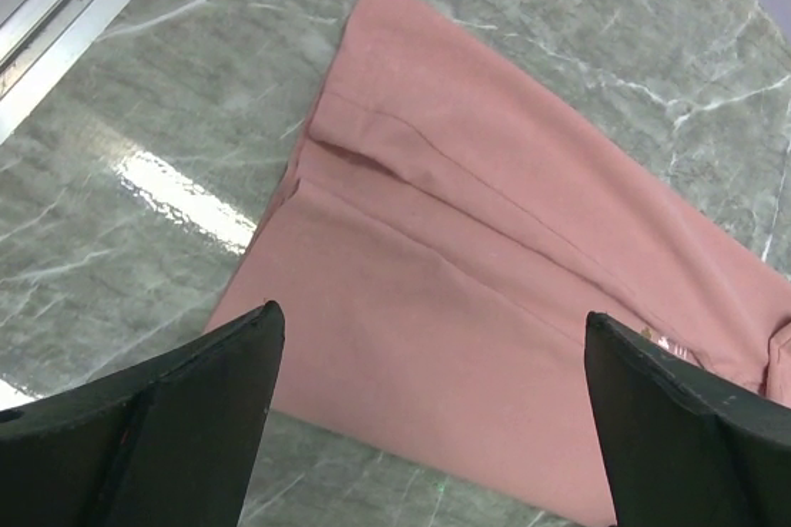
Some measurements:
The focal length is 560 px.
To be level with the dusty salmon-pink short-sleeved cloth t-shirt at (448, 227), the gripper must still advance 14.7 cm.
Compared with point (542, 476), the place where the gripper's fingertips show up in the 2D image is higher.
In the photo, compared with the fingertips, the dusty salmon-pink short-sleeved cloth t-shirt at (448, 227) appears higher.
